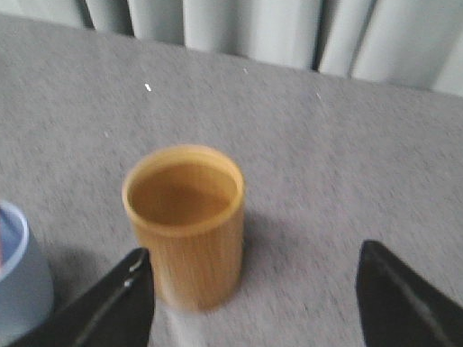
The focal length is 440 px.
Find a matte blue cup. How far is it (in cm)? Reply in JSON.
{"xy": [11, 302], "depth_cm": 30.3}
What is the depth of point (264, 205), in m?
0.46
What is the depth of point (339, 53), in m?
0.58
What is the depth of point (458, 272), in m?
0.41
